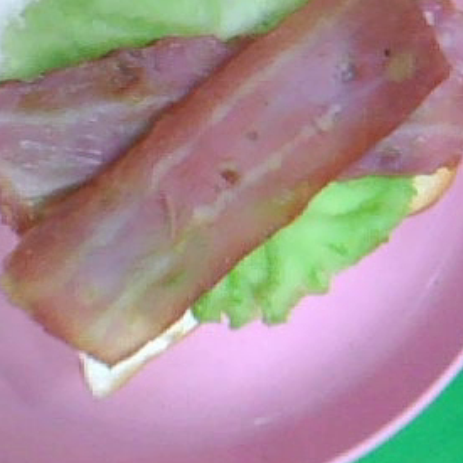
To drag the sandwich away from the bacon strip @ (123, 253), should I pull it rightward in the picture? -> Yes.
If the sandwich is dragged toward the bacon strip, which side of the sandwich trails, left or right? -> Right.
